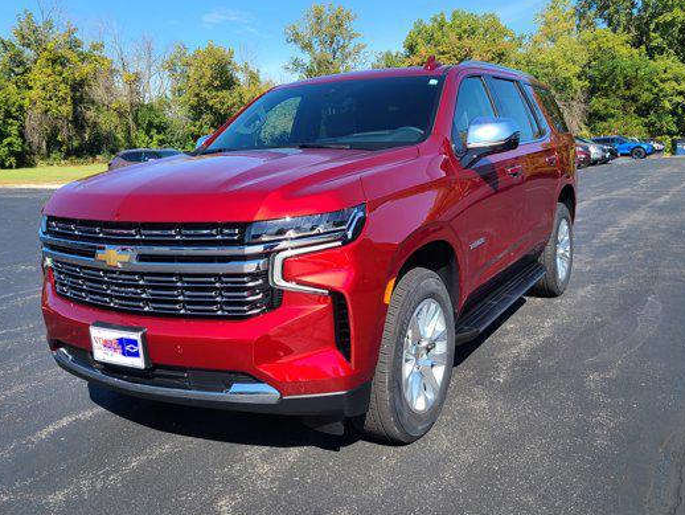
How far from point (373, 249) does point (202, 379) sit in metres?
0.96

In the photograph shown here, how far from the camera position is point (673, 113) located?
5341 centimetres

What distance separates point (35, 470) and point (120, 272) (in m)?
1.19

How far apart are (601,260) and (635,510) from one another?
5.56m

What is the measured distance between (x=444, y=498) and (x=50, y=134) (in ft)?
182

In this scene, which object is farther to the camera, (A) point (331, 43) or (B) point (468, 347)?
(A) point (331, 43)

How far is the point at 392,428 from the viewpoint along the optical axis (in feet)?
9.66

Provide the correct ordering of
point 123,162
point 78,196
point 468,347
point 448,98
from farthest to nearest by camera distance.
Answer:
point 123,162, point 468,347, point 448,98, point 78,196

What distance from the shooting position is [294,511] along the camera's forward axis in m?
2.63

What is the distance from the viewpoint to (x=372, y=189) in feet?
9.05

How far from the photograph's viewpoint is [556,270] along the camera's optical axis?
5.74 m

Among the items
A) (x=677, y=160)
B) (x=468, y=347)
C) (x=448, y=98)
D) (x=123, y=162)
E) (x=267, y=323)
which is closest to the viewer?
(x=267, y=323)

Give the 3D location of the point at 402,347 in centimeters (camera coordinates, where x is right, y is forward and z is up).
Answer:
(29, 292, -44)

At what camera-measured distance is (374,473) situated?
291cm

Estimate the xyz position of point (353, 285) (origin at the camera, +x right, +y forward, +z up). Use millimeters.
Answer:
(48, 2581, -119)

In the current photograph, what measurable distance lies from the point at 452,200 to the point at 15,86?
183ft

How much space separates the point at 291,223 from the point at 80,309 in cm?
132

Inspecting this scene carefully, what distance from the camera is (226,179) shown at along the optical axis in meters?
2.78

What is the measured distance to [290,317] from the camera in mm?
2524

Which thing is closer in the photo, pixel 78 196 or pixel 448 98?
pixel 78 196

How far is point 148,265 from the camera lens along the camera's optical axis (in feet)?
8.75

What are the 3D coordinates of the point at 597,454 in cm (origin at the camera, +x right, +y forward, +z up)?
(127, 303, -99)

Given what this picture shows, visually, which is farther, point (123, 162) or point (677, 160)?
point (677, 160)
